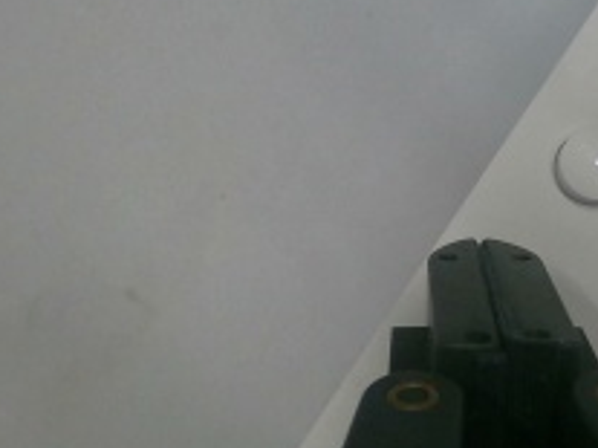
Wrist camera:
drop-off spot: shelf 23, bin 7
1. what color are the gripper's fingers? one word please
black
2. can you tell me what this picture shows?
a closed dark gripper in front of a plain grey surface and a white surface that meet along a diagonal edge, with part of a round white thing at the right.
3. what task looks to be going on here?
it's not clear, the gripper is just closed with no object visibly held.
4. The round button near (x=596, y=169) vs point (x=327, y=247), which is nearer the lens?
round button near (x=596, y=169)
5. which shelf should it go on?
shelf 23
